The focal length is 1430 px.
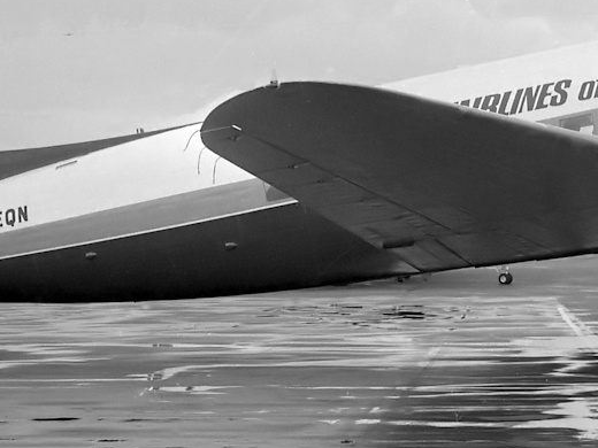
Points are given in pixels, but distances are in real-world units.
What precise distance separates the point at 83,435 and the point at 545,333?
16120mm

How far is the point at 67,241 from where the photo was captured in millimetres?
20632

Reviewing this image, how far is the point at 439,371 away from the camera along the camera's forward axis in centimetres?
1994

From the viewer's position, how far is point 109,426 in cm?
1438

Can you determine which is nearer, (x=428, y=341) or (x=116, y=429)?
(x=116, y=429)

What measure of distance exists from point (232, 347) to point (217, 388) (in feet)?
26.3

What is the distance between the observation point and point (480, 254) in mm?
17837

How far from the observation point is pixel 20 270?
21.1 m

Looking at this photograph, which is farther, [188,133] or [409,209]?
[188,133]

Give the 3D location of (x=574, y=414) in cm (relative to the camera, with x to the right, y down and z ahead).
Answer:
(284, 197, 1456)

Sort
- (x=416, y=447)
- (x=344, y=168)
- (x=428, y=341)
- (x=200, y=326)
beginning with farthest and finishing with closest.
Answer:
(x=200, y=326) → (x=428, y=341) → (x=344, y=168) → (x=416, y=447)

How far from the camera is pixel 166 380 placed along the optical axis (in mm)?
19378

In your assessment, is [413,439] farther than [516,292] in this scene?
No

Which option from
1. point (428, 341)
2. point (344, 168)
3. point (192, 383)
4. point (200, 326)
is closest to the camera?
point (344, 168)

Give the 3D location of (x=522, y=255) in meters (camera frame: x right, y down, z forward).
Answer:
(2.84, 0.40, 17.96)

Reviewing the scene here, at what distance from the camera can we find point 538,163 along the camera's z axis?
14.8 meters

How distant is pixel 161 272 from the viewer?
66.1ft

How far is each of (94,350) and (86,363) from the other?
10.4ft

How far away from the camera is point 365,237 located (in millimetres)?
17228

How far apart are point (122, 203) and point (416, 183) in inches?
253

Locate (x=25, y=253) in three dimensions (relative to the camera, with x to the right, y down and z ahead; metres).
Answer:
(-3.92, 0.42, 20.97)

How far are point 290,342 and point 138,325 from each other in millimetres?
9352

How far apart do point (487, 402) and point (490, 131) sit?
137 inches
